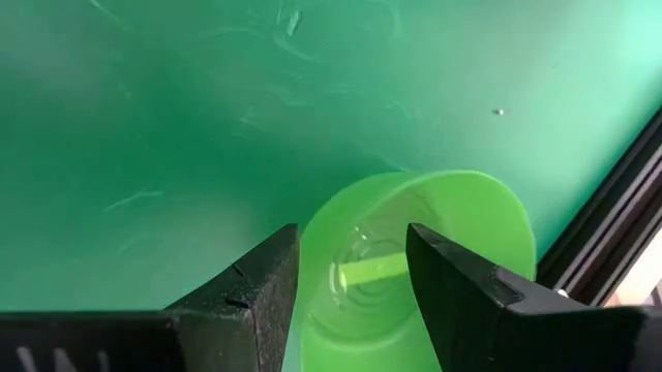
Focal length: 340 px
**Let me know the depth of the surface at (x=340, y=349). Answer in cm.**
Around 17.0 centimetres

**Am I right that the surface at (x=312, y=203) is closer to the camera than the surface at (x=454, y=273), or not? Answer yes or no.**
No

**Find out if the green bowl seen at (x=455, y=212) is farther than 32 centimetres from the camera
Answer yes or no.**
No

**Along the viewing direction, how far away is the surface at (x=464, y=354) in cm?**
Around 7.4 centimetres

